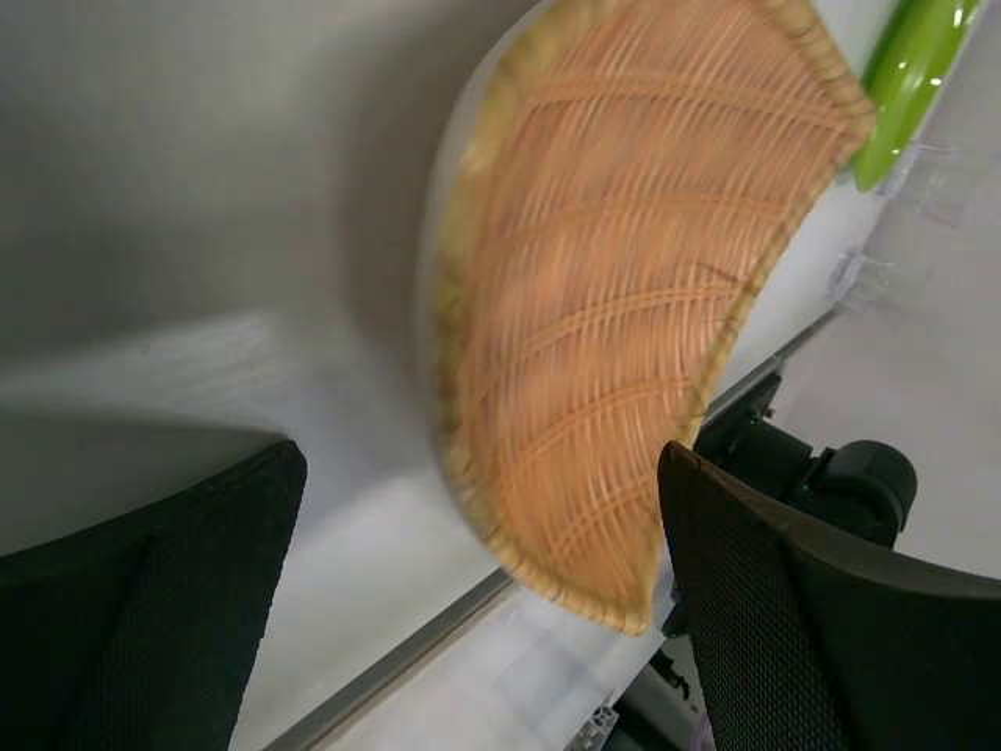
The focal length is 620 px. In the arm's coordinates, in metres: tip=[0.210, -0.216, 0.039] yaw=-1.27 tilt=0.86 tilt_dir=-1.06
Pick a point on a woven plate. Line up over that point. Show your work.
Woven plate: pixel (654, 141)
Spot straight below the gripper: (466, 443)
Offset right in the picture ≈ 0.102 m
Offset up in the picture ≈ 0.043 m
Picture right, in the arm's axes = (cos(yaw), sin(yaw)) = (cos(-1.27), sin(-1.27)) = (0.296, -0.955)
Picture up, in the arm's axes = (-sin(yaw), cos(yaw)) = (0.955, 0.296)
Move = offset right · picture right + offset up · picture up = 0.102 · (0.296, -0.955) + 0.043 · (0.955, 0.296) = (0.071, -0.085) m
New position = tip + move = (0.210, -0.216) + (0.071, -0.085) = (0.281, -0.301) m
Distance to move = √(0.071² + (-0.085)²) = 0.111 m
Already lined up (within 0.02 m)? 0.111 ≥ 0.02, so no
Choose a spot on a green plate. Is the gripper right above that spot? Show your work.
Green plate: pixel (923, 39)
Spot straight below the gripper: (466, 443)
Offset right in the picture ≈ 0.375 m
Offset up in the picture ≈ 0.029 m
Picture right, in the arm's axes = (cos(yaw), sin(yaw)) = (cos(-1.27), sin(-1.27)) = (0.296, -0.955)
Picture up, in the arm's axes = (-sin(yaw), cos(yaw)) = (0.955, 0.296)
Move = offset right · picture right + offset up · picture up = 0.375 · (0.296, -0.955) + 0.029 · (0.955, 0.296) = (0.139, -0.350) m
New position = tip + move = (0.210, -0.216) + (0.139, -0.350) = (0.349, -0.566) m
Distance to move = √(0.139² + (-0.350)²) = 0.377 m
Lined up (within 0.02 m)? 0.377 ≥ 0.02, so no
